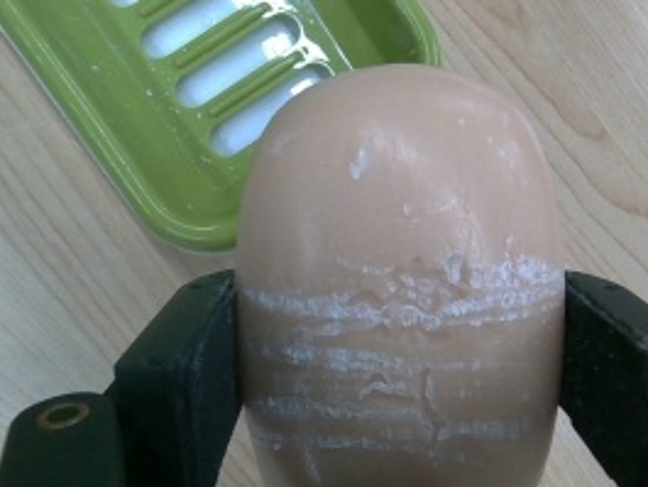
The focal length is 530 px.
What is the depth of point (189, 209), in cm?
14.6
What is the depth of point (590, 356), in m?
0.081
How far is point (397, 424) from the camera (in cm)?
7.5
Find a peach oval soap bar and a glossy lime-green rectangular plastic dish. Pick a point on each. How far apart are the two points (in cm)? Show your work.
Peach oval soap bar: pixel (399, 267), depth ≈ 7.1 cm
Glossy lime-green rectangular plastic dish: pixel (169, 74), depth ≈ 15.9 cm
Difference in the image plane ≈ 8.9 cm
Depth difference = 15.9 - 7.1 = 8.8 cm
Total distance = √(difference in the image plane² + depth difference²) = √(8.9² + 8.8²) = 12.5 cm
